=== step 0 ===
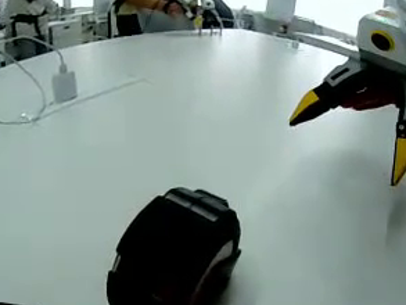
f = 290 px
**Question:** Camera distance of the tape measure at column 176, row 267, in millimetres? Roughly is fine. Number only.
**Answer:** 123

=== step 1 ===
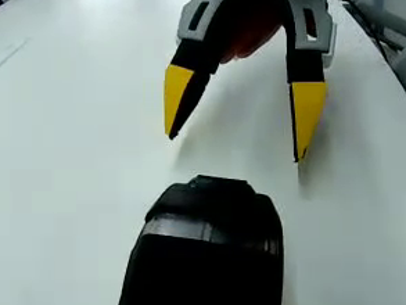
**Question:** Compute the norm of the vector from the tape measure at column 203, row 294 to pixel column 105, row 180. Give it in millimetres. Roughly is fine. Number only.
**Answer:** 159

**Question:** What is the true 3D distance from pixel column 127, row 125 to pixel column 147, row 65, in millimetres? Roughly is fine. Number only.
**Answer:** 105

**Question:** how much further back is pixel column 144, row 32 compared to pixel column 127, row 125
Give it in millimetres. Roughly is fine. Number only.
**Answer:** 152

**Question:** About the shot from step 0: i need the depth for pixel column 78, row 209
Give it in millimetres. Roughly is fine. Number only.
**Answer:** 262

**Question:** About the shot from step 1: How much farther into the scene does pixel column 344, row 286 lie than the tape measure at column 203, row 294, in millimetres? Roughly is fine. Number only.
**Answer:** 83

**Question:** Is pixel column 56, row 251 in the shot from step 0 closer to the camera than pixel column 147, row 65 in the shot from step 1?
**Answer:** yes

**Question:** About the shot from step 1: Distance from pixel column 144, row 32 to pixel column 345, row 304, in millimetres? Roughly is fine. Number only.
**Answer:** 405

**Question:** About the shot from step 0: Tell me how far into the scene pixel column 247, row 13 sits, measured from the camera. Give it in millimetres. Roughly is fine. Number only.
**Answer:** 4679

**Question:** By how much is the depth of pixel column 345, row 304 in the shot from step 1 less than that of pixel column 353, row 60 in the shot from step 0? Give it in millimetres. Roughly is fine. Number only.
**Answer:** 175

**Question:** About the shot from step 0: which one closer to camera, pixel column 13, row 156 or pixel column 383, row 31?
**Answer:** pixel column 383, row 31

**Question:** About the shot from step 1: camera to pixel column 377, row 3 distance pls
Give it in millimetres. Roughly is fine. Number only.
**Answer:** 1221

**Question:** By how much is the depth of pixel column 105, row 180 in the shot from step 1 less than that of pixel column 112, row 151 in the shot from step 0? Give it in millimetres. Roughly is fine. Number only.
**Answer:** 154

